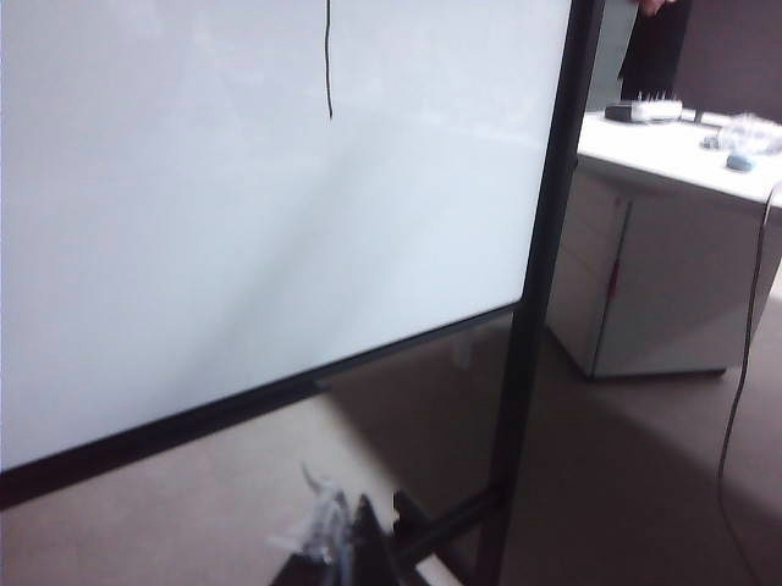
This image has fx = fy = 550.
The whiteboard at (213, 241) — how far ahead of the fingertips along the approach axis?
34.4 centimetres.
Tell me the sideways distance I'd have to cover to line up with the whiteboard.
Left by 14.5 centimetres.
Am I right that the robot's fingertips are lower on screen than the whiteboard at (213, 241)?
Yes.
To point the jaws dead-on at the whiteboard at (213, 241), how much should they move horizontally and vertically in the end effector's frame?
Left by 14.5 centimetres / down by 9.9 centimetres.
